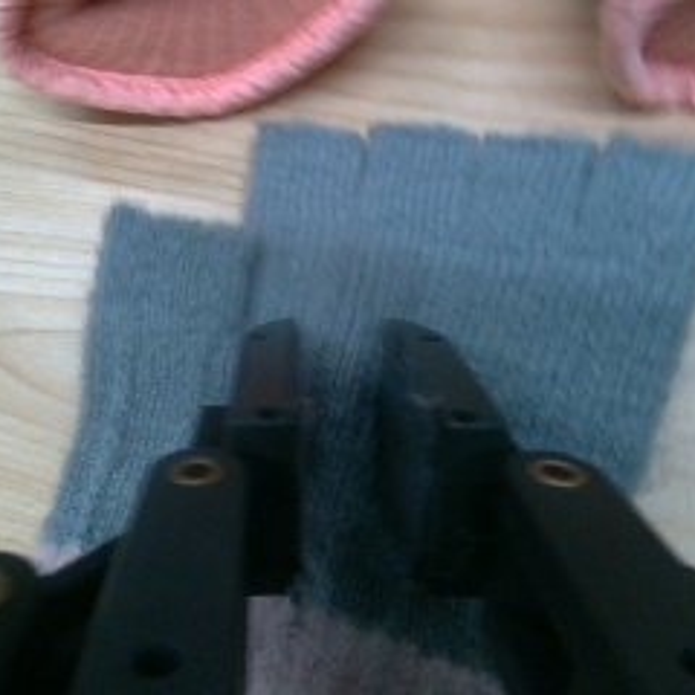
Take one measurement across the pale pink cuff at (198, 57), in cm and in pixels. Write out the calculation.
True size ≈ 7.3 cm
Edge pixels: (4, 57), (328, 57)
Apparent size = 328 - 4 = 324 px
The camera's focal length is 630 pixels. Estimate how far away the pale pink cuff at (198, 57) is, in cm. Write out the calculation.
Distance from the camera = focal length × true size / apparent size = 630 × 7.3 / 324 = 14.2 cm
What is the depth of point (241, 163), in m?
0.148
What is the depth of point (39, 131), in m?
0.159
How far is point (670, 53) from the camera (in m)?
0.130
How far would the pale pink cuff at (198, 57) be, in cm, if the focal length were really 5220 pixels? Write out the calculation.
Distance from the camera = focal length × true size / apparent size = 5220 × 7.3 / 324 = 117.6 cm
